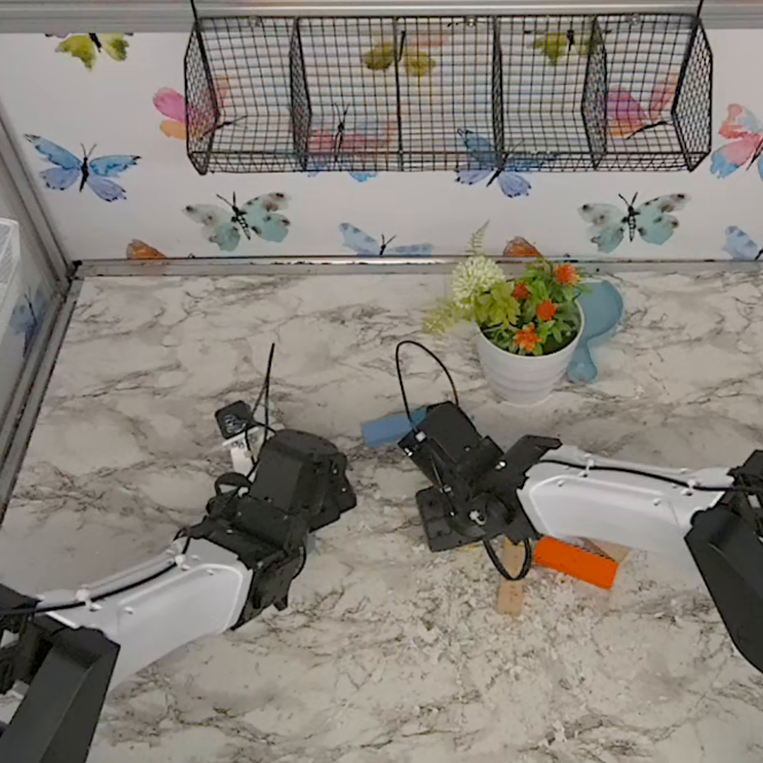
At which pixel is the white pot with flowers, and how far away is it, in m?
(530, 318), 0.991 m
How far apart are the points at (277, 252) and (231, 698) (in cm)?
63.6
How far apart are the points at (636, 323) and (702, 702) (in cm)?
49.9
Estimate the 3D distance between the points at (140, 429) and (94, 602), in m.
0.586
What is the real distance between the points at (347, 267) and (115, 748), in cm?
69.7
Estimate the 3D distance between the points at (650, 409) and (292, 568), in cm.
55.3
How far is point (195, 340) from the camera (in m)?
1.155
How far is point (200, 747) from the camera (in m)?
0.833
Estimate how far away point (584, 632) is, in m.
0.906
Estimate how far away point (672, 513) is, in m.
0.574
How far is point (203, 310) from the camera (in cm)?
119.3
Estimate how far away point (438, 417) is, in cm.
78.0
